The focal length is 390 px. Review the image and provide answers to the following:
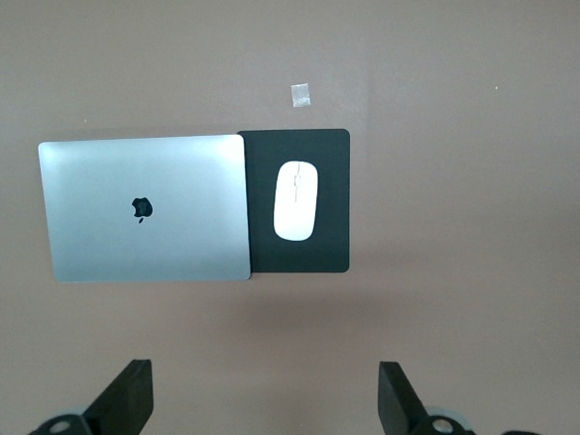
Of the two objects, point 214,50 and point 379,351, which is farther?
point 379,351

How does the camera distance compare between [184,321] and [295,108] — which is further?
[184,321]

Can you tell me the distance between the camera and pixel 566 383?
56.9cm

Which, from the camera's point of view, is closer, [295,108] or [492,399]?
[295,108]

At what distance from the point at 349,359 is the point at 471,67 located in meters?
0.451

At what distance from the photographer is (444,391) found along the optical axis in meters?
0.582

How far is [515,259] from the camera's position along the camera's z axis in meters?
0.549

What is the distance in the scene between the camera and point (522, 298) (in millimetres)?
556

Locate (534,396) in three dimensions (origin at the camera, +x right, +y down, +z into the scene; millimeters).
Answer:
(373, 274, 574)

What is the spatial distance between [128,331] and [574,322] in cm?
67.5

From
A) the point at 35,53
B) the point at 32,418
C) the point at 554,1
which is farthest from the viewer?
the point at 32,418

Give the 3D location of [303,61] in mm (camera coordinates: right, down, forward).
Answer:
(19, -213, 529)

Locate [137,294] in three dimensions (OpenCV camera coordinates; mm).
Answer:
(-236, 120, 590)

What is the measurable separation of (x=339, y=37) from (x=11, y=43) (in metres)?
0.465

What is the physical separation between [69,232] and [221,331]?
0.892 ft

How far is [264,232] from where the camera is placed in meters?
0.563

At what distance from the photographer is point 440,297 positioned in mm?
563

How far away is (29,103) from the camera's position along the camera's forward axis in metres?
0.560

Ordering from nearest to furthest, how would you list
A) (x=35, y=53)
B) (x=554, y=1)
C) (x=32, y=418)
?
(x=554, y=1), (x=35, y=53), (x=32, y=418)

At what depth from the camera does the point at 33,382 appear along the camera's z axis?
0.622 m

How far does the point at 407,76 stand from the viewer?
0.524 metres

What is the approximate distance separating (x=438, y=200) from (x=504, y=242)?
0.371 feet

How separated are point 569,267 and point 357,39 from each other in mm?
441
